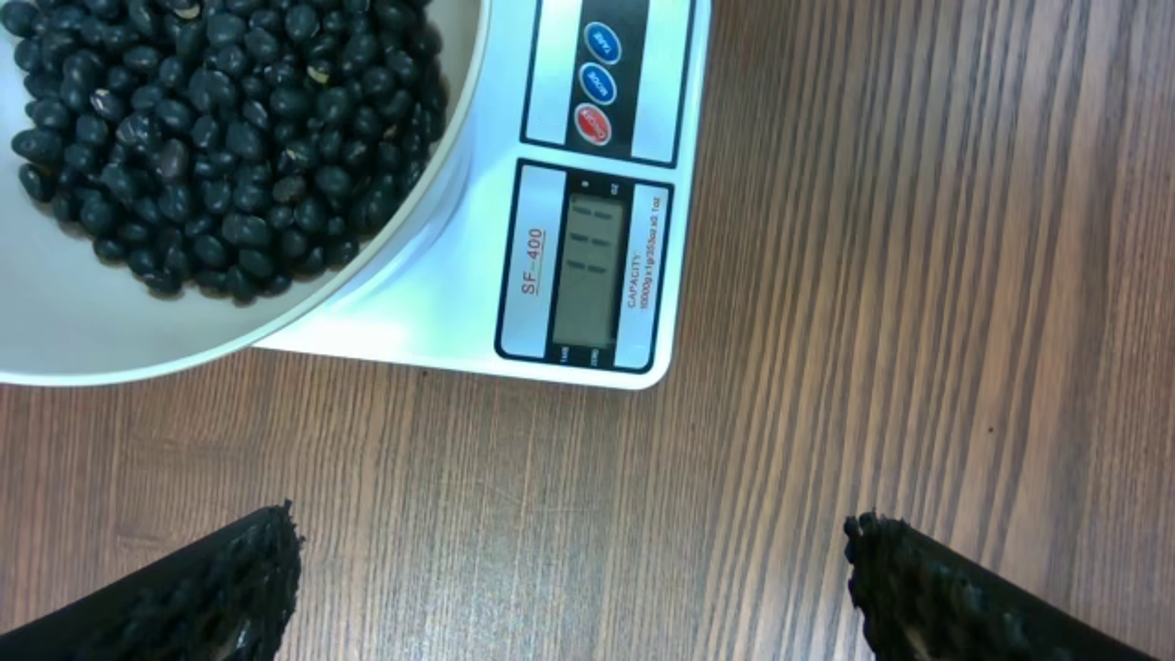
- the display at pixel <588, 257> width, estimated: 2 centimeters
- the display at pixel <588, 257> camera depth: 20 centimeters
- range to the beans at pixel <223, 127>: 16 centimeters
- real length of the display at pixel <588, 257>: 5 centimeters
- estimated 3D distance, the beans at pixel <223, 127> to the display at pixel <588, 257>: 11 centimeters
